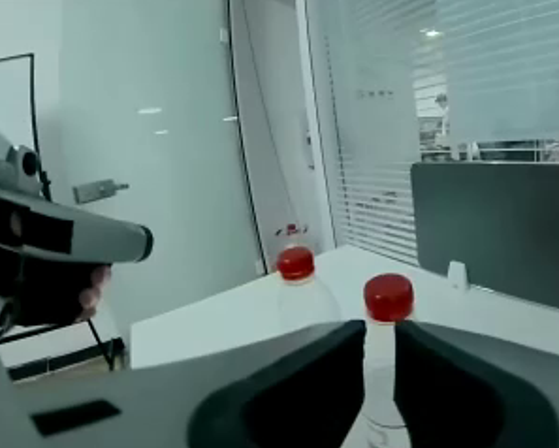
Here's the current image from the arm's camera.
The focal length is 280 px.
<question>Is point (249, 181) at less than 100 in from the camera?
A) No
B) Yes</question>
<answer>B)</answer>
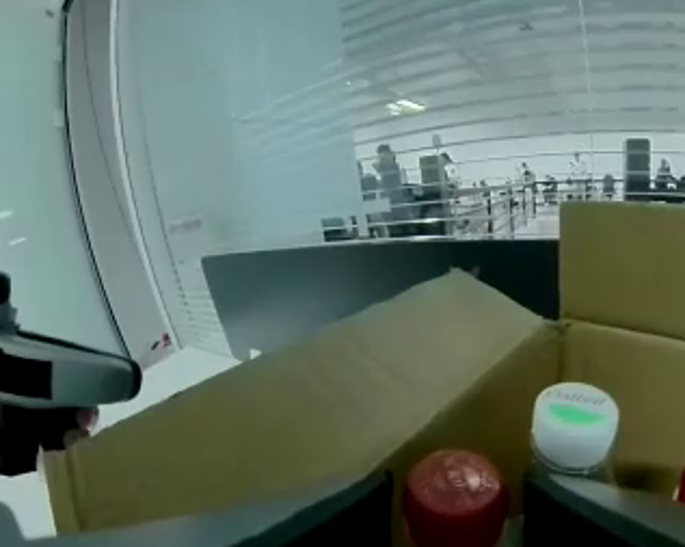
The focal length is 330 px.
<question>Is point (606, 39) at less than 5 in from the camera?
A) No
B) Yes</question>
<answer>A)</answer>
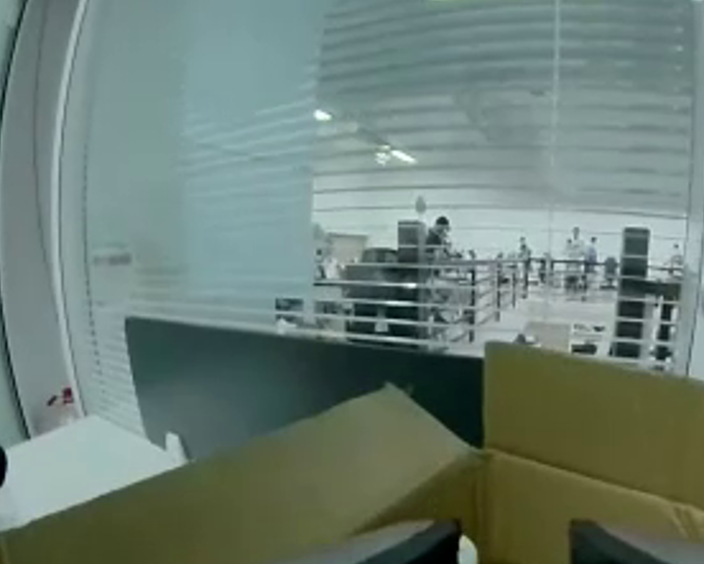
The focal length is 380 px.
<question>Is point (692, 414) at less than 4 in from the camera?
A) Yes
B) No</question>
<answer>B)</answer>
